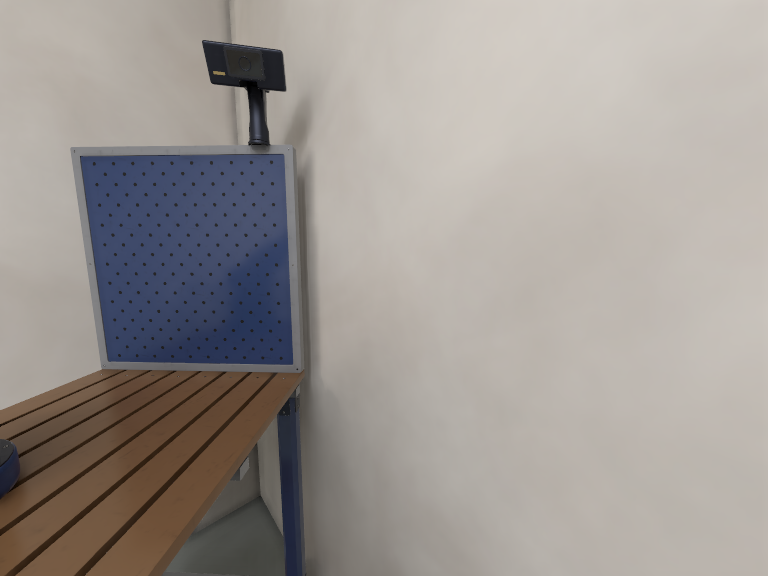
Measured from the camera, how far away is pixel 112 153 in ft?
2.207

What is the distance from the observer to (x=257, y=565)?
3.337ft

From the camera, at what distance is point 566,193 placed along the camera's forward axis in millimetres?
302

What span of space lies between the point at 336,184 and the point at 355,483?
726 millimetres

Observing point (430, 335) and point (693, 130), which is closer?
point (693, 130)

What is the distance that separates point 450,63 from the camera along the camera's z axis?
1.281ft

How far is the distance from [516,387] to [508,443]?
85mm

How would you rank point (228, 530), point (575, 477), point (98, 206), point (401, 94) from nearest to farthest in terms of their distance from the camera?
point (575, 477)
point (401, 94)
point (98, 206)
point (228, 530)

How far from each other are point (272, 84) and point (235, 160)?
0.195 meters

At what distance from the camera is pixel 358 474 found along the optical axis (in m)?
0.663

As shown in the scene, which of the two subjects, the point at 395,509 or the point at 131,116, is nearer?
the point at 395,509

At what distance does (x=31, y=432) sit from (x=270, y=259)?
0.522m

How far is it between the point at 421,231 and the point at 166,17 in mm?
1230

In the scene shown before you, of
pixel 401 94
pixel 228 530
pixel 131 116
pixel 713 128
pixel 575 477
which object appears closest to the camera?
pixel 713 128

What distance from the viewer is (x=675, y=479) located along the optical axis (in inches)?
10.20

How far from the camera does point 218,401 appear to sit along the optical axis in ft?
2.002

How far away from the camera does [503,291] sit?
0.364 metres

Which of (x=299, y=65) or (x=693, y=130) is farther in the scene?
(x=299, y=65)

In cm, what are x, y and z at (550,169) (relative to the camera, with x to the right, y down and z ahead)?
(19.1, -13.6, 31.2)

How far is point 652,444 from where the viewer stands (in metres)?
0.269

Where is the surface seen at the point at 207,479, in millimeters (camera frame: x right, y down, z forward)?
(-253, 275, 391)

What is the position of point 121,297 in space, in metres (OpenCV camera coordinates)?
(-0.699, 0.025, 0.725)

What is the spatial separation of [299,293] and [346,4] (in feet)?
2.038
